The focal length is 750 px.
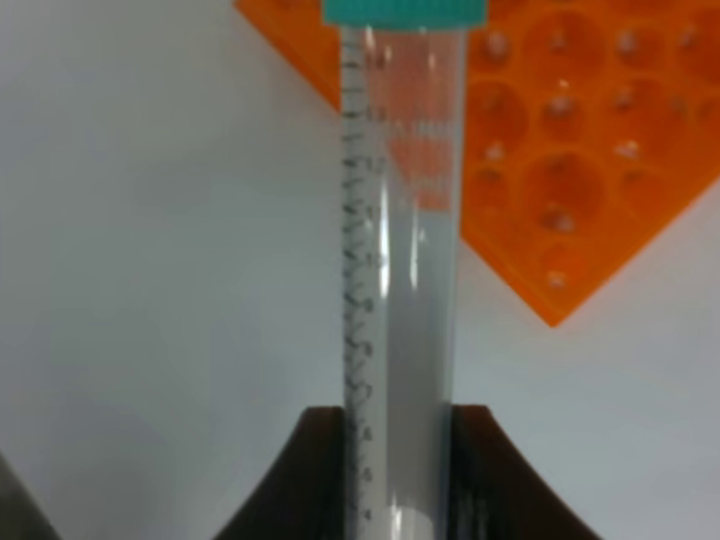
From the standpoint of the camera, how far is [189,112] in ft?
1.135

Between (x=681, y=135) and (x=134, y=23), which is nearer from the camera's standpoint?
(x=681, y=135)

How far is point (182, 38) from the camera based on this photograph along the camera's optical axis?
1.147ft

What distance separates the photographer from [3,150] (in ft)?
1.169

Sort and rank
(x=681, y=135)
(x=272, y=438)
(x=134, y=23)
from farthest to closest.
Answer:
1. (x=134, y=23)
2. (x=272, y=438)
3. (x=681, y=135)

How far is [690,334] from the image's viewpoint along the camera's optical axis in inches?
11.90

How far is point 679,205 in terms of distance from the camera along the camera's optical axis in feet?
0.862

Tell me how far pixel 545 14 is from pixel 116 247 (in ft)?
0.679

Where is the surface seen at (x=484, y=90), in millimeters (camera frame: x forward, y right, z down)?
(281, 47, -67)

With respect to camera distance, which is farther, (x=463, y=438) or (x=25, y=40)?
(x=25, y=40)

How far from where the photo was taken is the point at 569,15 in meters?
0.282

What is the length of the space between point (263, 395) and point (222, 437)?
24 millimetres

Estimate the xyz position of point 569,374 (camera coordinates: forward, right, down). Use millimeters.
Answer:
(305, 85, 42)

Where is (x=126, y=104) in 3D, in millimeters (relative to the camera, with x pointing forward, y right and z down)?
(351, -108, -77)

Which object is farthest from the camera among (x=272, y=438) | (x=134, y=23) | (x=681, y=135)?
(x=134, y=23)

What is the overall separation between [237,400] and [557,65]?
0.187m

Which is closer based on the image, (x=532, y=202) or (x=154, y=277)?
(x=532, y=202)

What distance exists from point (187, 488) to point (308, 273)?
10.3 centimetres

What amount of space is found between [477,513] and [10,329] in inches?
11.73

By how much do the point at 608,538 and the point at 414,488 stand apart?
0.705 feet

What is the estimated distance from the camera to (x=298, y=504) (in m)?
0.087

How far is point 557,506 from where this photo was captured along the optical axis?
0.288ft

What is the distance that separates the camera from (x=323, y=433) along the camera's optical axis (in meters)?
0.105
